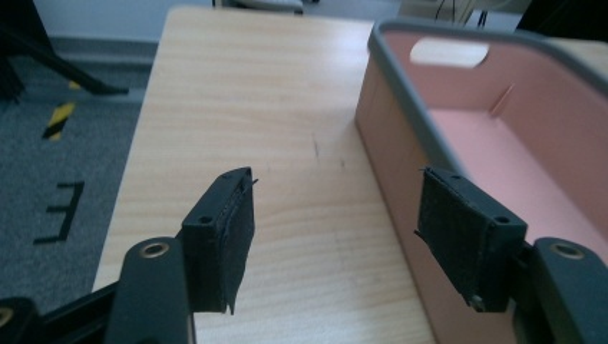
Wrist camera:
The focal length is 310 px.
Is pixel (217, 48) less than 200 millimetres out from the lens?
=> no
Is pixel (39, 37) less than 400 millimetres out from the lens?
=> no
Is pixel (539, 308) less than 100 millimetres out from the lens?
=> yes
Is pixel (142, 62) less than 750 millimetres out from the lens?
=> no
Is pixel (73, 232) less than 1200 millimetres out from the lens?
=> yes
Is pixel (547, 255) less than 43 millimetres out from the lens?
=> no
